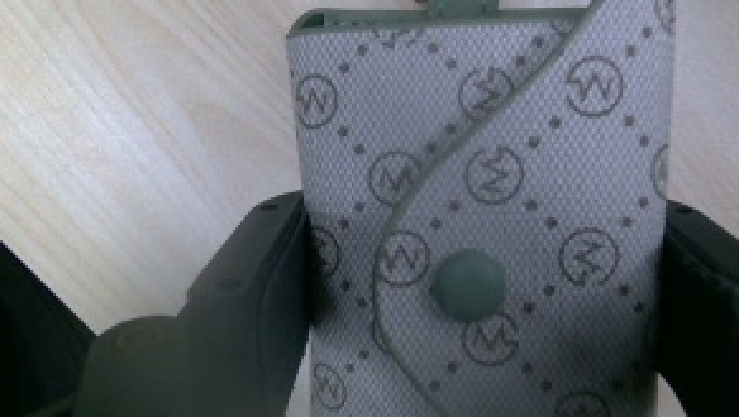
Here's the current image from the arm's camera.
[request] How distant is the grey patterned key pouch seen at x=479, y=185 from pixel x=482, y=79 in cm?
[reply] Approximately 1.5 centimetres.
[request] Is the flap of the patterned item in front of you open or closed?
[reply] The flap is folded over and looks closed.
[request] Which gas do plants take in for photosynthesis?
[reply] Carbon dioxide.
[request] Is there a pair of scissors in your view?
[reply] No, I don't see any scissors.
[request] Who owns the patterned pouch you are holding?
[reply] Can't tell from the photo.
